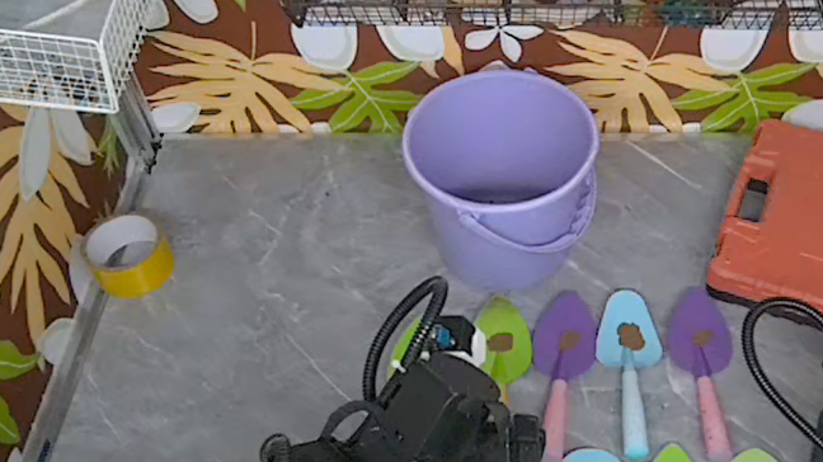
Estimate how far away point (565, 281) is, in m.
1.089
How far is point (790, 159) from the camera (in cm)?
112.7
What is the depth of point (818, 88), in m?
1.197
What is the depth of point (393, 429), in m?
0.620
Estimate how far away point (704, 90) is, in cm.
120.8
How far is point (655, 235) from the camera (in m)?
1.130
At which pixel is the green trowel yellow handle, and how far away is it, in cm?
(507, 359), 101.7 cm
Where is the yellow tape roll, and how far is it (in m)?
(141, 258), 1.104 m
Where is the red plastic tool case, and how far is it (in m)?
(812, 224), 1.065 m
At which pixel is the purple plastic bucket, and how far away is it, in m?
(515, 160), 1.112 m
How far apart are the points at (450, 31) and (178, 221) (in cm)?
40.8
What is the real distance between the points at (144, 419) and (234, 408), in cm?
9.2
